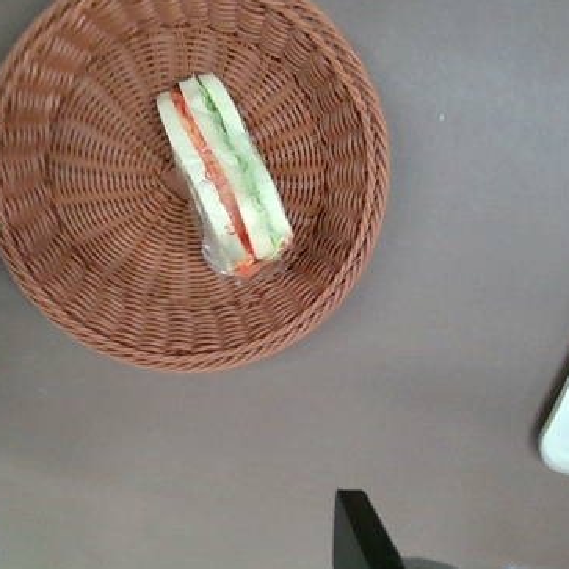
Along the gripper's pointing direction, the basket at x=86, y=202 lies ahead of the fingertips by 34 centimeters.
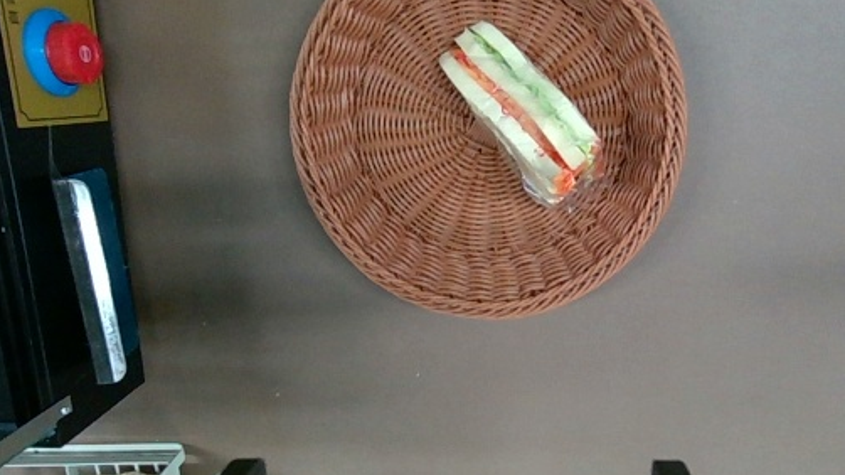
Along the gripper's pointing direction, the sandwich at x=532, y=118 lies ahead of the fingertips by 29 centimeters.
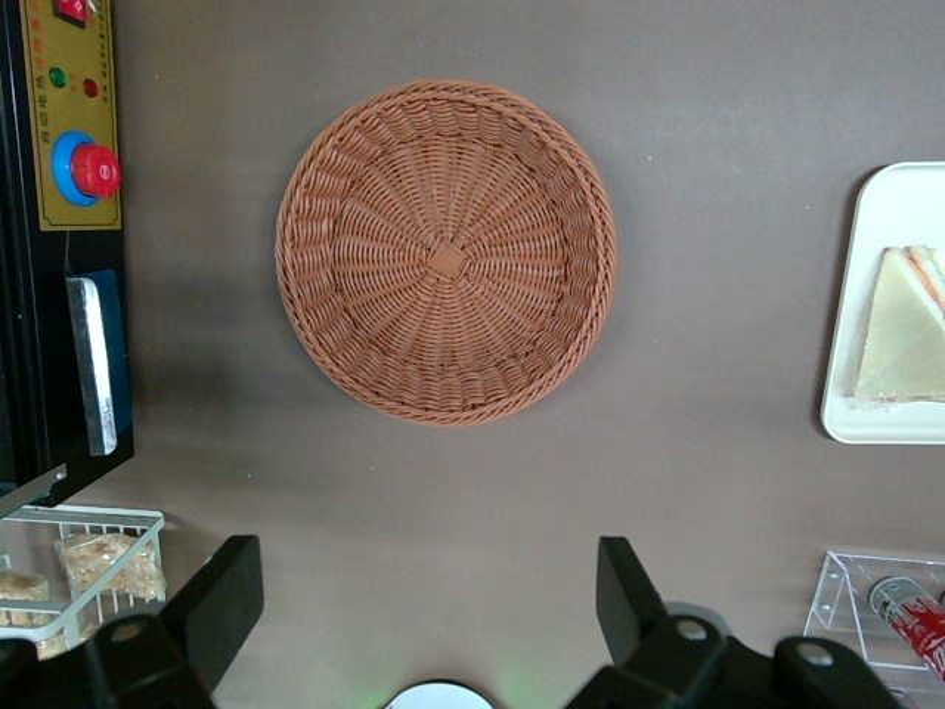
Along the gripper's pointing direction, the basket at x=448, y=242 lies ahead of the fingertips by 38 centimeters.
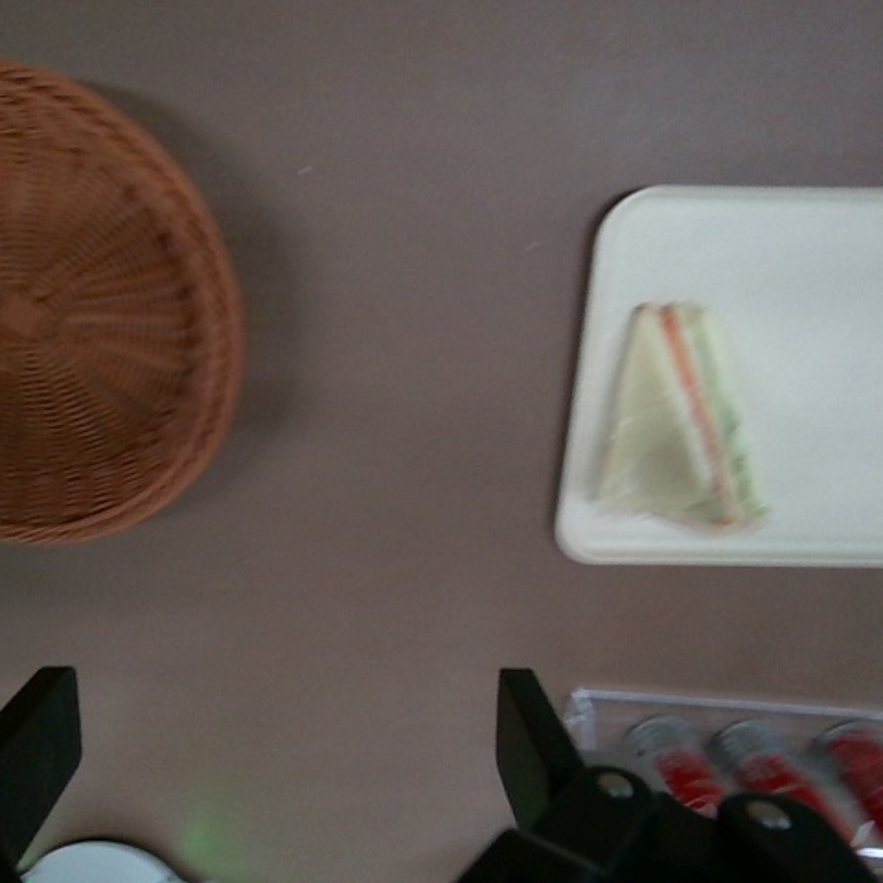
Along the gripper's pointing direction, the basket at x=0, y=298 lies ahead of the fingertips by 31 centimeters.
